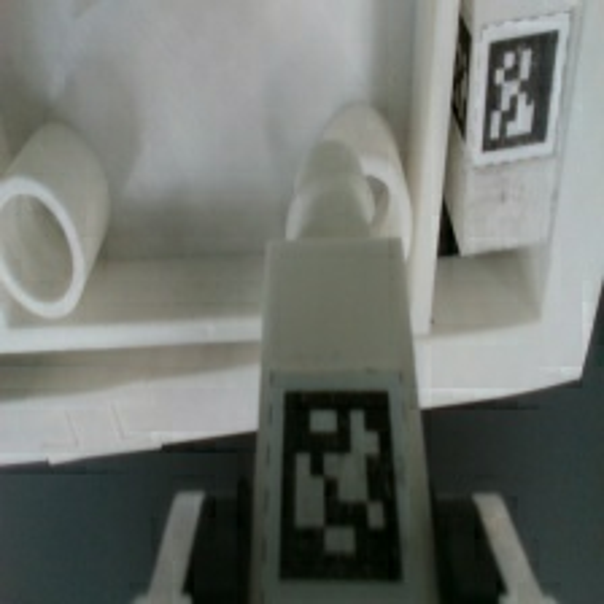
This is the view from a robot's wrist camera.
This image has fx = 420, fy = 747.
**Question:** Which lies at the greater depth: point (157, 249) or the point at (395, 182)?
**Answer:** Point (157, 249).

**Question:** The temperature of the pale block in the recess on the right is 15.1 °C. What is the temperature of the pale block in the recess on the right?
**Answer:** The temperature of the block is 15.1 °C.

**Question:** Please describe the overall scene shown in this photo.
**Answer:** A pale elongated piece bearing a black-and-white patterned marker extends from the bottom of the view towards a white structure with rounded parts. Another pale block with a similar marker sits in a recess on the right. A dark surface is visible beneath the white structure.

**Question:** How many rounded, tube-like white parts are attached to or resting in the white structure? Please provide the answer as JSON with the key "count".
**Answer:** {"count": 2}

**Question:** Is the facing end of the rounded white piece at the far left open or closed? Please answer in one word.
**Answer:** Open

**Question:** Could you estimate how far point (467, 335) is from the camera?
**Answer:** 15.6 centimeters.

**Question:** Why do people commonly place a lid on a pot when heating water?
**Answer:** A lid retains heat and steam, which helps the water boil sooner.

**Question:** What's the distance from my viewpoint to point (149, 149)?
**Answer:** 16.4 centimeters.

